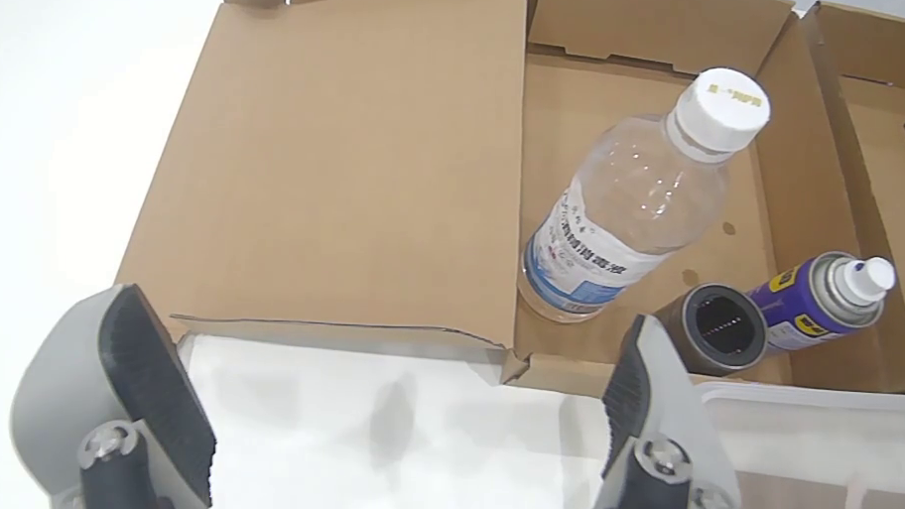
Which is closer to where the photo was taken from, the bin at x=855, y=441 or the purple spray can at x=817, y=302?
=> Measured from the camera, the closer of the bin at x=855, y=441 and the purple spray can at x=817, y=302 is the purple spray can.
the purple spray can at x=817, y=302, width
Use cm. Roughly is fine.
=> A grasp on the purple spray can at x=817, y=302 requires a jaw opening of about 4 centimetres.
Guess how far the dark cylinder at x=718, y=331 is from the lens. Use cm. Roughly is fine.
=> The dark cylinder at x=718, y=331 has a depth from the camera of 27 centimetres.
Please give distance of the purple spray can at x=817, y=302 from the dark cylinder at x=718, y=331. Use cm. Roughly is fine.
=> The dark cylinder at x=718, y=331 lies at a distance from the purple spray can at x=817, y=302 of about 5 centimetres.
